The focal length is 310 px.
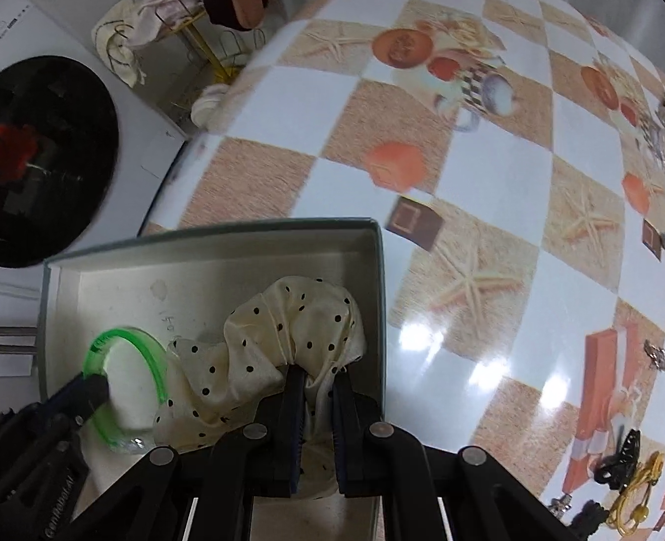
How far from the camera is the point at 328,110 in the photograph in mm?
161

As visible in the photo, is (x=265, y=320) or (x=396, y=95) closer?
(x=265, y=320)

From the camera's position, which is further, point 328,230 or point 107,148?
point 107,148

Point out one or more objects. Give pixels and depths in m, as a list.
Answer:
- cream polka-dot fabric scrunchie (293, 334): 0.111 m
- checkered starfish-print worktop (496, 181): 0.140 m

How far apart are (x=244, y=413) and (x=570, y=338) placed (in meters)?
0.156

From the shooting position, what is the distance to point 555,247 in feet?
0.420

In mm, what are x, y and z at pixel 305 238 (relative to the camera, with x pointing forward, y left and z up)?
(122, 11, 13)

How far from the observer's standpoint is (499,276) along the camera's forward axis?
0.130 metres

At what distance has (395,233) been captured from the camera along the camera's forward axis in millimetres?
141

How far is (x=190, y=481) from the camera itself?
0.055m

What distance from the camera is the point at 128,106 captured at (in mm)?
582

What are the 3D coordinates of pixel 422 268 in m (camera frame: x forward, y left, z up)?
(0.137, -0.042, 0.001)

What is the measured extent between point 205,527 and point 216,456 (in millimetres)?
22

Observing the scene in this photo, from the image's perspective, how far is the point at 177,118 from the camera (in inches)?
35.77

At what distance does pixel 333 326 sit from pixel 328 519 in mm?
99

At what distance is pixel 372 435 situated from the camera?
2.78 inches

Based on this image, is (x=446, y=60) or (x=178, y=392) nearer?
(x=178, y=392)

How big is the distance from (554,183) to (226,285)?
18.8cm
